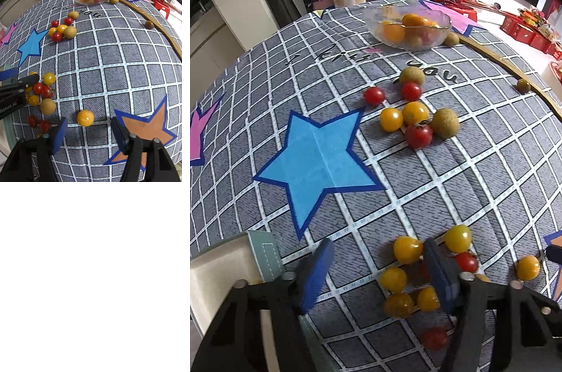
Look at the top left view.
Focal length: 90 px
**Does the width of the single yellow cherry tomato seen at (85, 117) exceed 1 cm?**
Yes.

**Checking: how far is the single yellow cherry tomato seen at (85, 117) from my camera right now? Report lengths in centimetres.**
11.5

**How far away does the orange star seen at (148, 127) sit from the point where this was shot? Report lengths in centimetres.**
11.5

